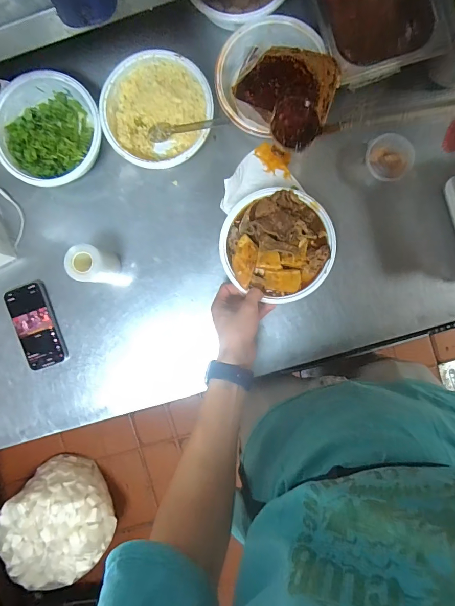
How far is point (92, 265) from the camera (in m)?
0.541
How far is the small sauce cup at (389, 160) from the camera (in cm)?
56.0
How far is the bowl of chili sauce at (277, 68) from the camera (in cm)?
55.2
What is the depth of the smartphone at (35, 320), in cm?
61.8
